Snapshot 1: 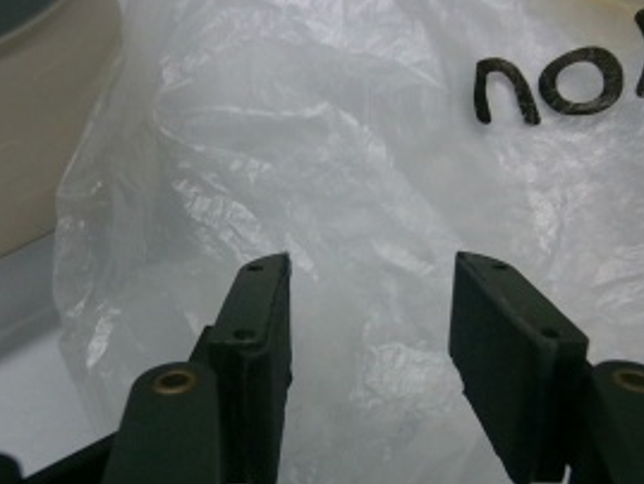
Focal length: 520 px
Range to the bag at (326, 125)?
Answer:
182 mm
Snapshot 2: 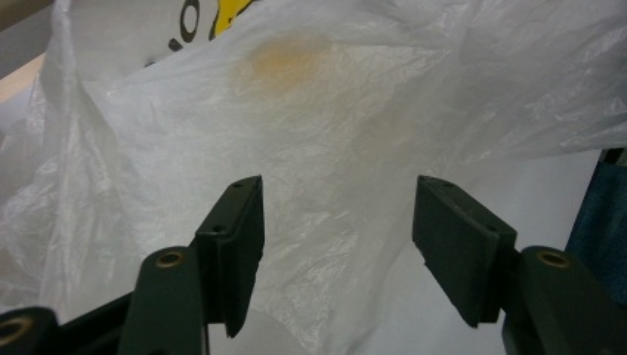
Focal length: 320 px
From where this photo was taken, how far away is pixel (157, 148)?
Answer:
270 mm
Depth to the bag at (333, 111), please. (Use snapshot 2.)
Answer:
267 mm
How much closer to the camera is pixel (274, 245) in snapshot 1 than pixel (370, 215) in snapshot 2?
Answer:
48 mm
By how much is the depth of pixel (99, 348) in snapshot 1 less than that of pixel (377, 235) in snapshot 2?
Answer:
53 mm
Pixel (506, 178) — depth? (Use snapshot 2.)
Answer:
214 mm
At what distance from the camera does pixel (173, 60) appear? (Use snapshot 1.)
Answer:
195 mm
